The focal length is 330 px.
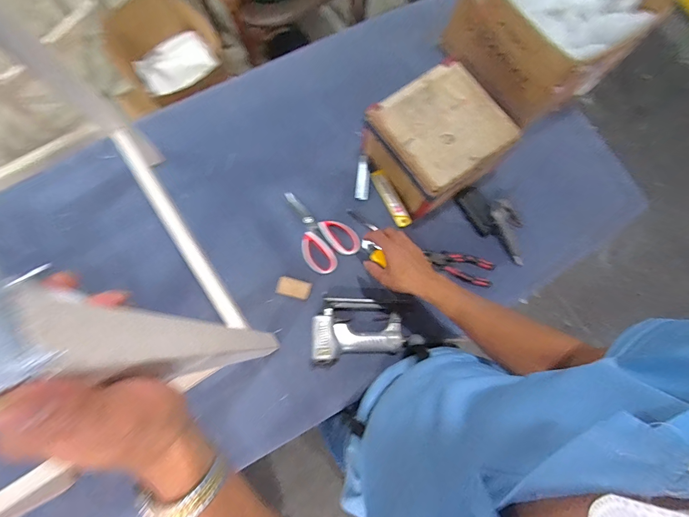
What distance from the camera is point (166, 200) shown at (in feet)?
1.775

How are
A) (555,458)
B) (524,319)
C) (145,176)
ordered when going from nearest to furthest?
(555,458) → (524,319) → (145,176)

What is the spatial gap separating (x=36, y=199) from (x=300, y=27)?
1.503 meters

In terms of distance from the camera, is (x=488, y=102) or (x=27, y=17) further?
(x=27, y=17)

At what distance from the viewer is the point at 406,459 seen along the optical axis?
336mm

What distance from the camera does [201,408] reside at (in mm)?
568

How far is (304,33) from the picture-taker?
170.7 cm

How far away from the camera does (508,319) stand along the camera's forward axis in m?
0.470

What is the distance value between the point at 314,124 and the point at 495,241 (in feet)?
1.620

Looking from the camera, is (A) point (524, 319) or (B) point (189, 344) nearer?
(B) point (189, 344)

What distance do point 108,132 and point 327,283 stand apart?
478 mm

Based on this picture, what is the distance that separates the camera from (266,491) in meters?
1.228

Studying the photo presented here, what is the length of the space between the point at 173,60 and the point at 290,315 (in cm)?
123.5

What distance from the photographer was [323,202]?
70.8 centimetres

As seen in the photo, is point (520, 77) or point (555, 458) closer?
point (555, 458)

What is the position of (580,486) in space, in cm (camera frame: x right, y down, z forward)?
(13.1, 12.7, 18.5)

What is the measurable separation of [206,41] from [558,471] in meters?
1.630

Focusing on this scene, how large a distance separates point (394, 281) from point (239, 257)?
12.81 inches

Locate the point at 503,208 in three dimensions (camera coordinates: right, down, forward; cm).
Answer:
(33.0, -10.5, 68.1)

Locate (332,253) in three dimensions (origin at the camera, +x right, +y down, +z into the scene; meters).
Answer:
(-0.026, -0.012, 0.674)

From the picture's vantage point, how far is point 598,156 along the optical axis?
717 millimetres

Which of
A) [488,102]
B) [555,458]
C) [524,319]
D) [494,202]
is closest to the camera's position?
[555,458]

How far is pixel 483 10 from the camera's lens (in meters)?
0.656
